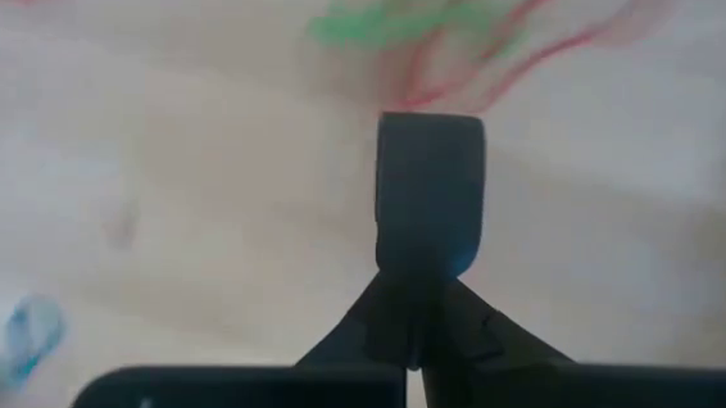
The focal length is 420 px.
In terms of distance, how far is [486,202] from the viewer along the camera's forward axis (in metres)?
0.171

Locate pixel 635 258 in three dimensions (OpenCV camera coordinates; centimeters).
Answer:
(11.4, 2.3, 17.2)

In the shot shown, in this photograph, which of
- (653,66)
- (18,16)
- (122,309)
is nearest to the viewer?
(653,66)

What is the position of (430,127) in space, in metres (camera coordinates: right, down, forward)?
(0.013, -0.014, 0.079)

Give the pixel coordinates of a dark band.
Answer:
[430,187]

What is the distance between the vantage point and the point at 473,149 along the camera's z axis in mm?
79

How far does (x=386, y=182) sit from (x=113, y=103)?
152 millimetres

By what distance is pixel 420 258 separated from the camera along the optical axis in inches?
3.20

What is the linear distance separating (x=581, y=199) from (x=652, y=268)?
4.5 cm

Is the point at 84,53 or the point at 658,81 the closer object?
the point at 658,81

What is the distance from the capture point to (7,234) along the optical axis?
213mm

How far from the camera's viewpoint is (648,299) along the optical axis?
0.587ft

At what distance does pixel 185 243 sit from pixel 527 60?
0.168 metres

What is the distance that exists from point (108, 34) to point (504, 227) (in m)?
0.179

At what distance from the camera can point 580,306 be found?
18.4cm

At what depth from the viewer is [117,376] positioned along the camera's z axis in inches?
1.33

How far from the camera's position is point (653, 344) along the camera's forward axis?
7.38 inches

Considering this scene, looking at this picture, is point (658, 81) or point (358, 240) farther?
point (358, 240)
